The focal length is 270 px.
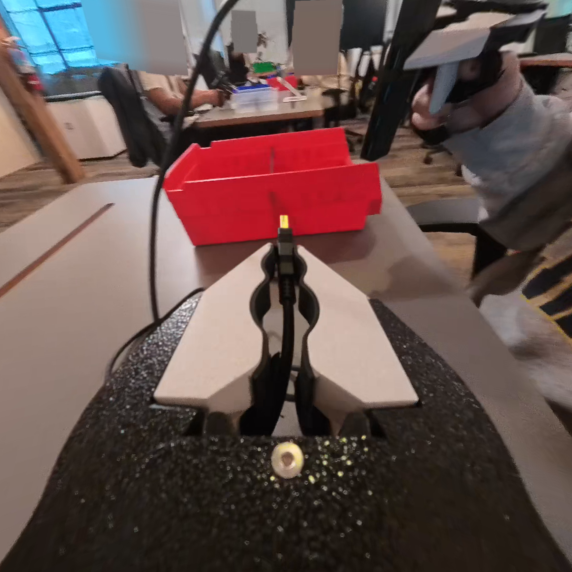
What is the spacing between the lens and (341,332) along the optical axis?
83mm

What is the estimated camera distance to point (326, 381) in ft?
0.23

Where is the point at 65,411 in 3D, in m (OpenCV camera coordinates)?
(-0.187, 0.105, 0.230)

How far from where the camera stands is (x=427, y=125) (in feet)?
0.87

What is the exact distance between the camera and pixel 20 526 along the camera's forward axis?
0.17 meters

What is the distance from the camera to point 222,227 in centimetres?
38.6

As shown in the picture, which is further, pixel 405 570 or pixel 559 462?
pixel 559 462

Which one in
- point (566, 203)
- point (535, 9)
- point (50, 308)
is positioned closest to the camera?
point (535, 9)

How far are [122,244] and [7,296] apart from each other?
154 mm

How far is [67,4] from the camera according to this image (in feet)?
12.17

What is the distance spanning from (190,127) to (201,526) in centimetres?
214.4

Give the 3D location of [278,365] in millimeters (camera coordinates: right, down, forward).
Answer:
(-3, 33, 116)

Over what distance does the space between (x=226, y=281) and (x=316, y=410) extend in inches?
5.86

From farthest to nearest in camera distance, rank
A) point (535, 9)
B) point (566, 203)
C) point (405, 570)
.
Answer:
1. point (566, 203)
2. point (535, 9)
3. point (405, 570)

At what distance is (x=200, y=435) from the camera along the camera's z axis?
0.06 metres

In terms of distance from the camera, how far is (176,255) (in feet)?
1.30

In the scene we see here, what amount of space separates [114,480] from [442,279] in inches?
13.32

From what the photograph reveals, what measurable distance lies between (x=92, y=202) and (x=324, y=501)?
2.423ft

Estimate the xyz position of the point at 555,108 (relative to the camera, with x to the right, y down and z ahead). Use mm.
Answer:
(266, -177, 259)

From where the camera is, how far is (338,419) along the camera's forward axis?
7.3 centimetres

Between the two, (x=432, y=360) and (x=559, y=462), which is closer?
(x=432, y=360)

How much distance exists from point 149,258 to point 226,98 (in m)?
2.20

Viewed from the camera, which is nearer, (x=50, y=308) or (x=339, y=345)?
(x=339, y=345)
